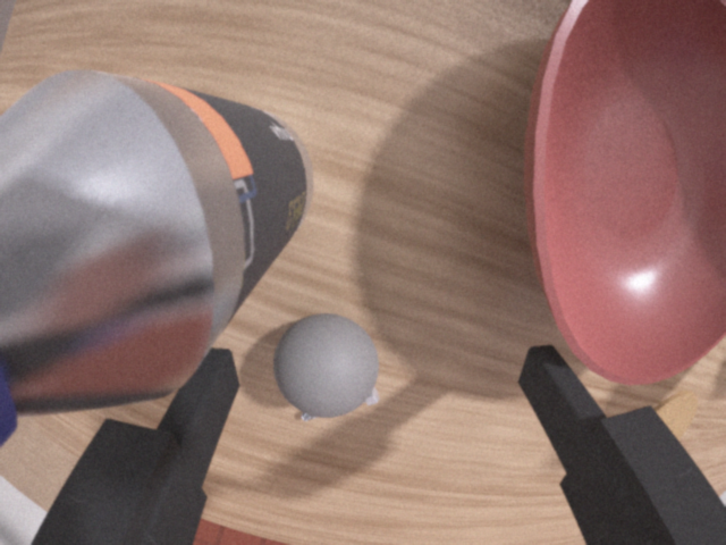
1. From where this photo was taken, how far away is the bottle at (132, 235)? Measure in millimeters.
30 millimeters
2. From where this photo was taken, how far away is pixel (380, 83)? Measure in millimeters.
106 millimeters
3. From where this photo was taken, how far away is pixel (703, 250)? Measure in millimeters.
108 millimeters
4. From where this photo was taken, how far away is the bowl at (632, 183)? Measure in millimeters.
111 millimeters
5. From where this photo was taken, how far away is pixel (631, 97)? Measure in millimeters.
98 millimeters
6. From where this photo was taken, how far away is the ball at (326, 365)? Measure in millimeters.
106 millimeters
